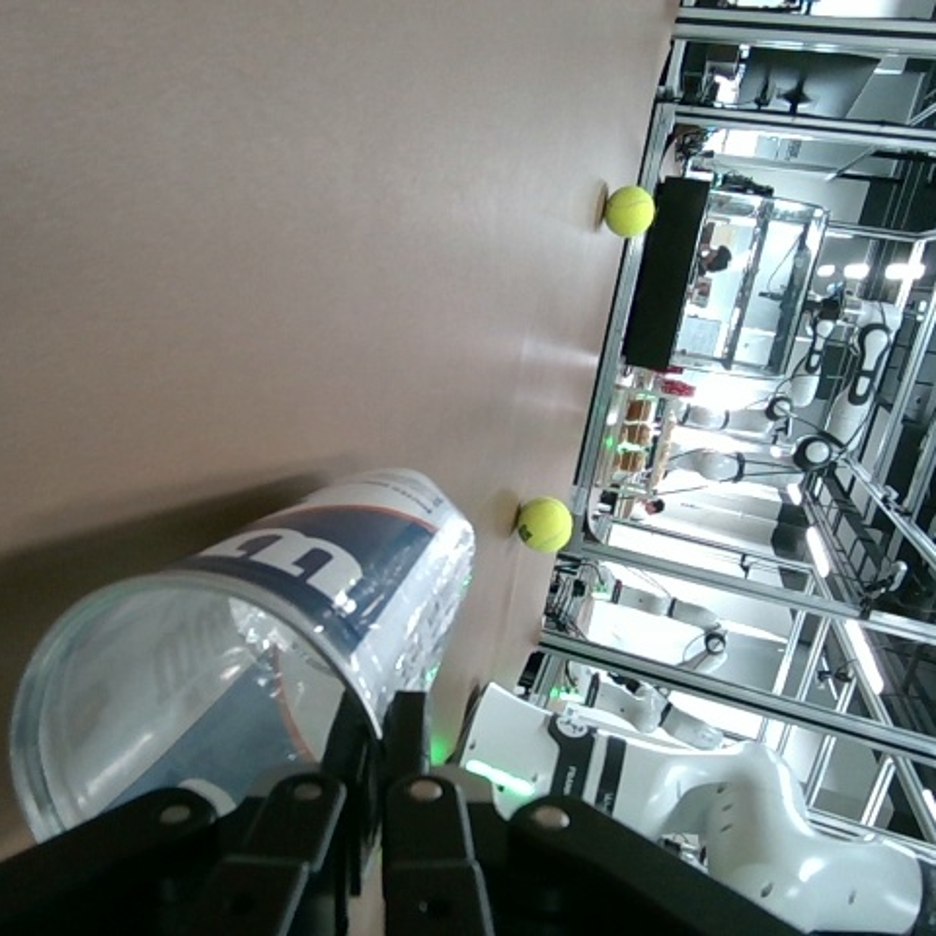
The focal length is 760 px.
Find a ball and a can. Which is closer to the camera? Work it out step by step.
Ball: pixel (545, 521), depth ~ 91.0 cm
Can: pixel (201, 673), depth ~ 21.4 cm
Compare the depths: 21.4 < 91.0
Answer: can
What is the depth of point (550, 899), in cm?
10.6
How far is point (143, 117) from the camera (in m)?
0.18
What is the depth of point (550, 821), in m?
0.11
